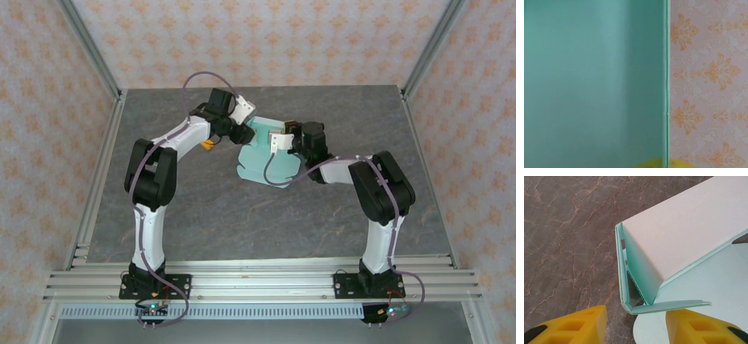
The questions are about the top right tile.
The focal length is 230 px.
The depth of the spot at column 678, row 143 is 397 millimetres.
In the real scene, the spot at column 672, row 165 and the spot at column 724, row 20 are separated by 322 millimetres, point to point.
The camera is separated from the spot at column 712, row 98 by 366 millimetres.
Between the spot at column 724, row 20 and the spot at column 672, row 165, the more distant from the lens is the spot at column 724, row 20.
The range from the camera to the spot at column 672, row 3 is 386 millimetres.
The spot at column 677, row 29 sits 385 millimetres from the camera.
